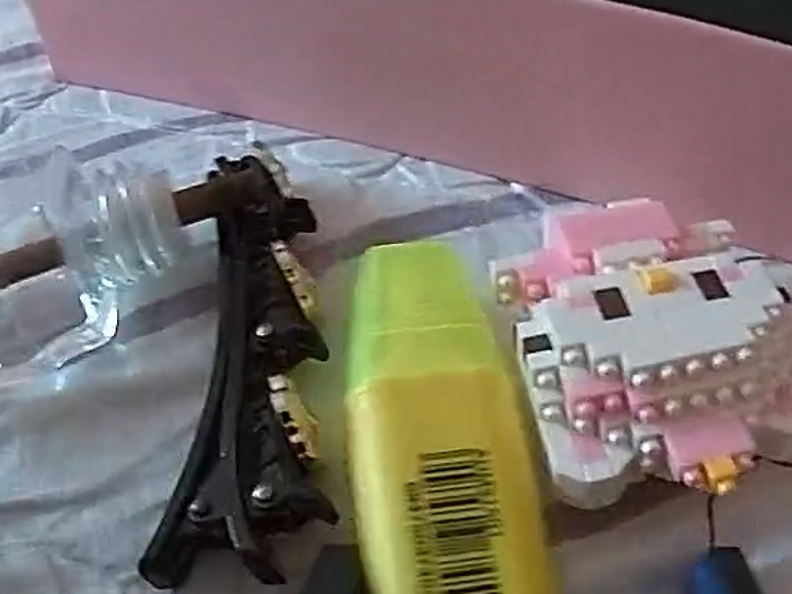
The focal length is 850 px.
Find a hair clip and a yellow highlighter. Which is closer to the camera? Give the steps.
Hair clip: at (247, 381), depth ≈ 13.1 cm
Yellow highlighter: at (469, 517), depth ≈ 10.9 cm
Compare the depths: 10.9 < 13.1
Closer to the camera: yellow highlighter
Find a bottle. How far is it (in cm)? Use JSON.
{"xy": [30, 285], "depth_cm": 14.5}
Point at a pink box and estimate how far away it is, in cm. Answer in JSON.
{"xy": [609, 106], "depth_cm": 15.0}
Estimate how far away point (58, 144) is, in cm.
18.1
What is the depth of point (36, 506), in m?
0.123
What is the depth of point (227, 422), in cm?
12.5
